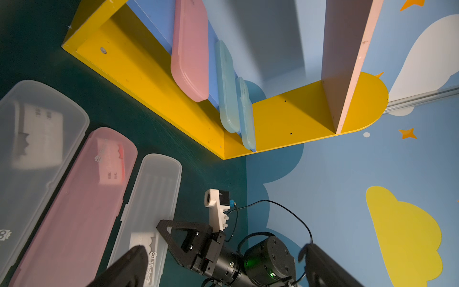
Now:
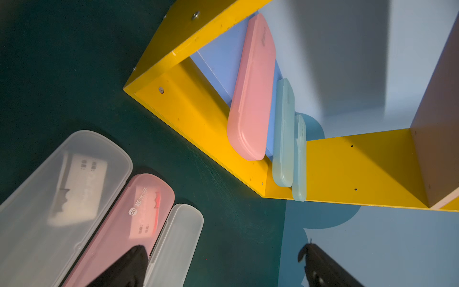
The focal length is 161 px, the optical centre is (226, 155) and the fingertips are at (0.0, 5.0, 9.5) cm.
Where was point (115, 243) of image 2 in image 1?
[86, 185]
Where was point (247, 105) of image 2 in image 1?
[185, 49]
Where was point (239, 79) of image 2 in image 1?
[176, 29]
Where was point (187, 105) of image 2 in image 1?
[133, 68]
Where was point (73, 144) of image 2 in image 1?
[21, 93]
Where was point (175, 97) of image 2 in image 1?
[119, 58]
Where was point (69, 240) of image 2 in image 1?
[39, 183]
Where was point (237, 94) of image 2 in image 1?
[175, 42]
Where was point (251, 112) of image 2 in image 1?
[190, 57]
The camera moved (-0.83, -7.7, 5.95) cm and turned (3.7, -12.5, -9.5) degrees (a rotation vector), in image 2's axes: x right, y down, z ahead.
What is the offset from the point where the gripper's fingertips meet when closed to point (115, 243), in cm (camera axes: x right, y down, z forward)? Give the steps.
Match in image 1: (86, 185)
Lens distortion: small
With the camera's turn undone = (86, 185) rotated by (-3.7, 12.5, 9.5) degrees = (134, 173)
Disparity in y = 173 - 243 = -70 px
Pixels from centre = 173 - 155 = 18 px
Depth = (focal length * move down - pixels from centre * move ahead) / disparity = (161 * (-7.7) - 18 * 5.95) / (-70) = (-1239.7 - 107.1) / (-70) = -1346.8 / (-70) = 19.2 cm
Right of the camera ≈ -13.3 cm
Down from the camera ≈ 9.7 cm
Offset = (right, down, depth) - fingertips = (-13.3, 9.7, 19.2) - (0.0, 5.0, 9.5) = (-13.3, 4.7, 9.7) cm
Between the fingers? no
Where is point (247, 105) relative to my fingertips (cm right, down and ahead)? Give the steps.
Match in image 1: (185, 49)
Lens distortion: small, but non-square pixels can throw off triangulation
Depth ≈ 18.8 cm
Right of the camera ≈ 2.5 cm
Down from the camera ≈ -5.5 cm
Offset = (right, down, depth) - fingertips = (2.5, -5.5, 18.8) - (0.0, 5.0, 9.5) = (2.5, -10.5, 9.3) cm
Between the fingers? no
